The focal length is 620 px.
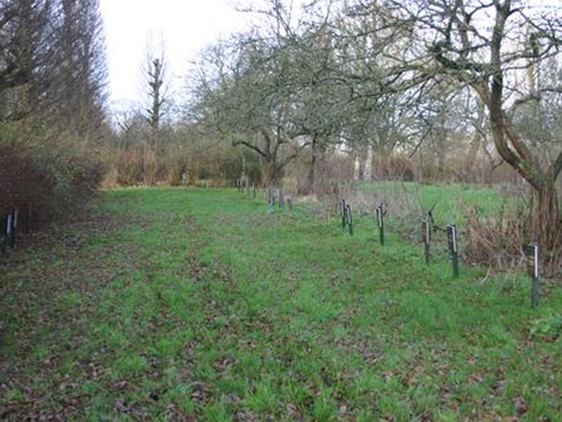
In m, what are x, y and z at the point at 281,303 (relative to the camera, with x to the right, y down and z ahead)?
(0.01, 1.26, 8.44)

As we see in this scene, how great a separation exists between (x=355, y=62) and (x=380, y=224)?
4034 millimetres

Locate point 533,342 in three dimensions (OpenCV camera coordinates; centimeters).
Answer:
(268, 140, 646)

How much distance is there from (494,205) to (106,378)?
10.1 meters

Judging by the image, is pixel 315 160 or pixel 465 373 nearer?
pixel 465 373

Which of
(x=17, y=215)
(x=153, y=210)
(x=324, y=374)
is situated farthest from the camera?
(x=153, y=210)

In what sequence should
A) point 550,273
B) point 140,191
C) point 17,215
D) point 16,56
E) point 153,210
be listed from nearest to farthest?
point 550,273 → point 17,215 → point 16,56 → point 153,210 → point 140,191

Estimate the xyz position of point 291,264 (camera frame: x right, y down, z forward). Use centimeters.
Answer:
(20, 99, 1156)

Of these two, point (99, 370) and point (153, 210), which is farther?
point (153, 210)

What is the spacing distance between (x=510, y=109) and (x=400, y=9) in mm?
4087

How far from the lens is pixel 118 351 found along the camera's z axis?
6500mm

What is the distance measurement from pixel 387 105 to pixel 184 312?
5305 millimetres

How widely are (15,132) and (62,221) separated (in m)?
4.13

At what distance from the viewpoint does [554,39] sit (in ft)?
28.7

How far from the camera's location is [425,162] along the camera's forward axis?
3328 cm

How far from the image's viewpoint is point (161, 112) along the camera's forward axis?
161 feet

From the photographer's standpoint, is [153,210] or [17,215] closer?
[17,215]

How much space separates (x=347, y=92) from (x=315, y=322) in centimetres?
481

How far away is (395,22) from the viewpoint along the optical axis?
9596mm

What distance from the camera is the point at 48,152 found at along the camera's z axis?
16553 millimetres

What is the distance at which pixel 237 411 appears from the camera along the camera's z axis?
4.94m

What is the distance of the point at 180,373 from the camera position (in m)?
5.81

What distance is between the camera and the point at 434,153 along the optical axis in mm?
33080
